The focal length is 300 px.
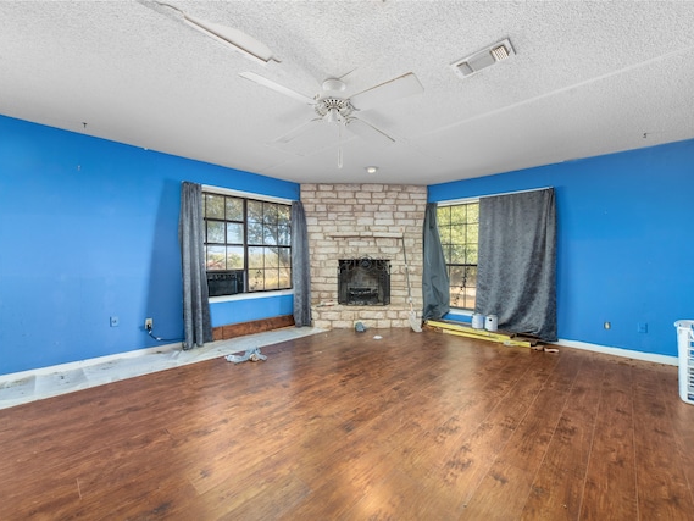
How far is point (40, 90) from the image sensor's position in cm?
240

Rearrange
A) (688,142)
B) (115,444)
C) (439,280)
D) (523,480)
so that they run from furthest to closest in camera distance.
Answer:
(439,280) > (688,142) > (115,444) > (523,480)

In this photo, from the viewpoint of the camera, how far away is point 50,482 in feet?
5.41

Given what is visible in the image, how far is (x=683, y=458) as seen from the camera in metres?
1.77

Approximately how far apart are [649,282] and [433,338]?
261cm

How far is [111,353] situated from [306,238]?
3018 mm

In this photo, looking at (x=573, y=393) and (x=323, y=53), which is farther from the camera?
(x=573, y=393)

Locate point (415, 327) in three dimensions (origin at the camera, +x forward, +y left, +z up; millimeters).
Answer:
(4865, -1117, -1090)

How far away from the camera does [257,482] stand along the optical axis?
1619 millimetres

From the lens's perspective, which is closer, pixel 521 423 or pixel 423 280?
pixel 521 423

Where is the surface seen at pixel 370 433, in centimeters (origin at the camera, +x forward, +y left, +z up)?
(205, -16, -118)

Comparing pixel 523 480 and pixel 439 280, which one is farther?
pixel 439 280

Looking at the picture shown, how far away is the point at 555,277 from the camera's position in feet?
13.2

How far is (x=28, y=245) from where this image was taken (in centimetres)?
300

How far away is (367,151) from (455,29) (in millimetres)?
1998

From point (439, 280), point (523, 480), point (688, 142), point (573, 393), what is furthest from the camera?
point (439, 280)

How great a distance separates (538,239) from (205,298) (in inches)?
184

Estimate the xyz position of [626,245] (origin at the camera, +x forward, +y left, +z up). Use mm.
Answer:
(3547, -3369, 176)

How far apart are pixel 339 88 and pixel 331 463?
94.3 inches

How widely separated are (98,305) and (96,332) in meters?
0.29

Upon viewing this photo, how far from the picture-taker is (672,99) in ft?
7.65

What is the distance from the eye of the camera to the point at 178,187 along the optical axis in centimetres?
399

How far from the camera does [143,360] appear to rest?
3496mm
